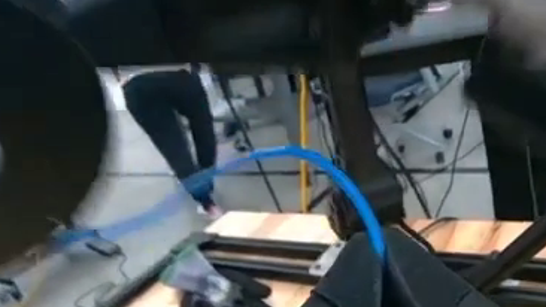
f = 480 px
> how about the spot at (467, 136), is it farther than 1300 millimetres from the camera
yes
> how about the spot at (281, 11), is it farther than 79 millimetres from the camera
yes
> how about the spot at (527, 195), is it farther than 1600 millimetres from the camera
no
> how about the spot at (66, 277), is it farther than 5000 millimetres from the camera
no
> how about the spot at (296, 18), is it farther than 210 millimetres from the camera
no
